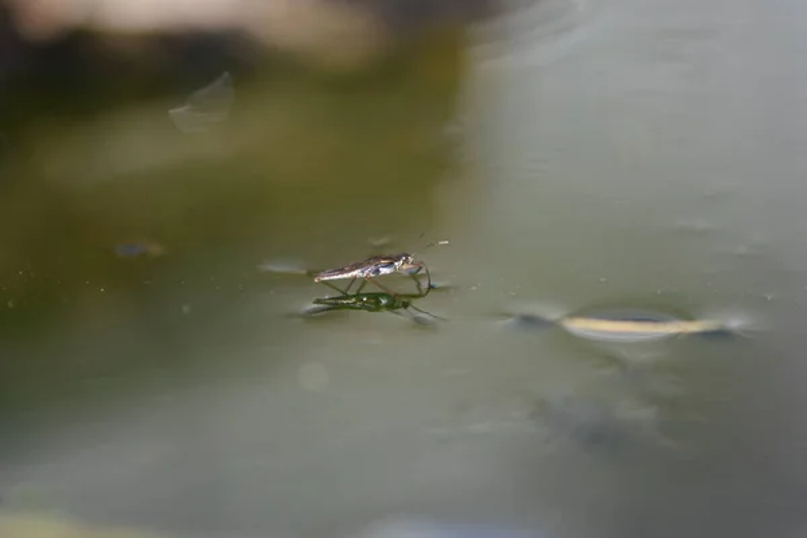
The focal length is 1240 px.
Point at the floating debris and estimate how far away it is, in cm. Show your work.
Pixel: (623, 324)
Endpoints: (510, 319), (731, 330)
Apparent size = sqrt((731 - 510)^2 + (330 - 319)^2) = 221 px
True size ≈ 1.9 cm
Depth = focal length * true size / apparent size = 1240 * 1.9 / 221 = 10.7 cm
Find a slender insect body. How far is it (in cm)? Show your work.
Pixel: (375, 272)
Endpoints: (314, 277), (427, 268)
Apparent size = sqrt((427 - 314)^2 + (277 - 268)^2) = 113 px
True size ≈ 1.0 cm
Depth = focal length * true size / apparent size = 1240 * 1.0 / 113 = 11.0 cm
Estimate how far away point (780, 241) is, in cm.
11.3
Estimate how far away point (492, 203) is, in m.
0.120
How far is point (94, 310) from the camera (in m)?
0.111
